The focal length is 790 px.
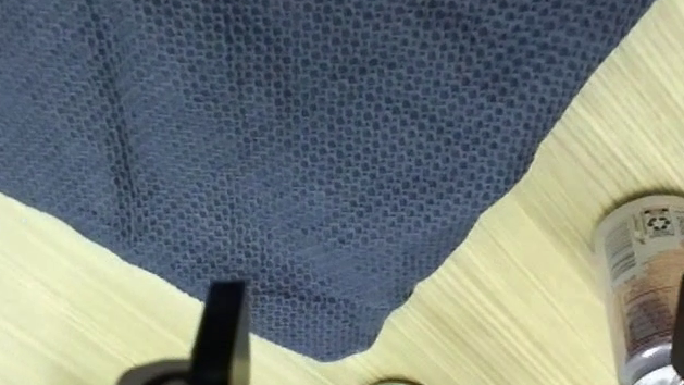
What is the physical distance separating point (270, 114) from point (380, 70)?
2.03 inches

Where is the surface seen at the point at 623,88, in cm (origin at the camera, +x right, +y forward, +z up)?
(12.5, 35.9, 4.6)

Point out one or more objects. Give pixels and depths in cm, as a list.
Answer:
- silver can (648, 276): 35.2 cm

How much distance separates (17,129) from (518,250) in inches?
10.22

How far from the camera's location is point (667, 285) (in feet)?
1.129

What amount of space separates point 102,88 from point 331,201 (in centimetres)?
11.2

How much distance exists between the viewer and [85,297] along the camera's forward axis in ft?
1.616

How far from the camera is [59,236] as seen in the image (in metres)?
0.461

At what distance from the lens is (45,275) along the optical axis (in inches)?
19.04

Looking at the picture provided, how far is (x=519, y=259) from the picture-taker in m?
0.430

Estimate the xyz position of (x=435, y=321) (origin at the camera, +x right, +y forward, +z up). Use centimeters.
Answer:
(5.5, 47.0, -7.7)

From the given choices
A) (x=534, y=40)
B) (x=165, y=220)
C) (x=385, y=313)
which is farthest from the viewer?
(x=385, y=313)

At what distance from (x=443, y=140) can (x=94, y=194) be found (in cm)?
17.3

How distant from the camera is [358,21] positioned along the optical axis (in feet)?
1.023

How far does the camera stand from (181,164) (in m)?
0.368

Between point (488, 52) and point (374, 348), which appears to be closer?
point (488, 52)

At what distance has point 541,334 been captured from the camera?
46.6cm

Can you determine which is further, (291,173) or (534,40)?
(291,173)
